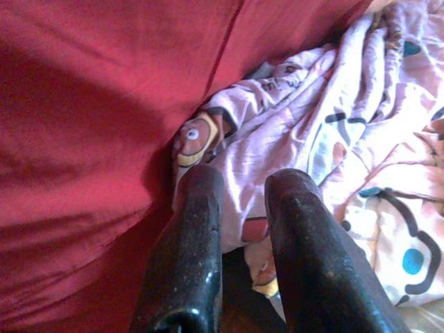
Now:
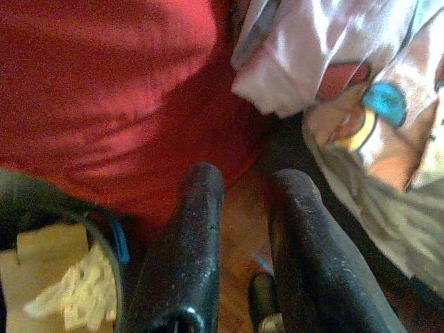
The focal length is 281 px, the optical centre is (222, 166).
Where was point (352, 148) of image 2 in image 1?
[269, 294]
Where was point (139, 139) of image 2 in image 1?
[80, 284]
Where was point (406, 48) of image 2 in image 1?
hidden
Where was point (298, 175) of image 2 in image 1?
on the gripper
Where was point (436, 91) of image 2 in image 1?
hidden
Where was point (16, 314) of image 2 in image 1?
out of view
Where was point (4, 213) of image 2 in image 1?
out of view
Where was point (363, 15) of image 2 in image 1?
hidden
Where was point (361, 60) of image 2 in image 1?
hidden
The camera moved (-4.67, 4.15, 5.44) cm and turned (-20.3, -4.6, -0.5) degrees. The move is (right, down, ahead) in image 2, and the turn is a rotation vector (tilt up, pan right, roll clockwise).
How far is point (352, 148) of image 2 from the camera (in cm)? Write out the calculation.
Match in image 1: (269, 294)
Lens distortion: small
With the camera's turn undone = (269, 294) rotated by (20.3, 4.6, 0.5) degrees = (287, 188)
Disparity in x = 287 - 352 = -65 px
Pixels from centre = 287 - 222 = 65 px
Depth = (focal length * move right - pixels from centre * move ahead) / disparity = (281 * (-4.67) - 65 * 5.44) / (-65) = (-1312.27 - 353.6) / (-65) = -1665.87 / (-65) = 25.6 cm
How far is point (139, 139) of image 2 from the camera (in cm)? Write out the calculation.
Match in image 1: (80, 284)
Lens distortion: small
With the camera's turn undone = (80, 284) rotated by (20.3, 4.6, 0.5) degrees = (116, 175)
Disparity in y = 175 - 139 = 36 px
Pixels from centre = 175 - 166 = 9 px
Depth = (focal length * move down - pixels from centre * move ahead) / disparity = (281 * 4.15 - 9 * 5.44) / 36 = (1166.15 - 48.96) / 36 = 1117.19 / 36 = 31.0 cm
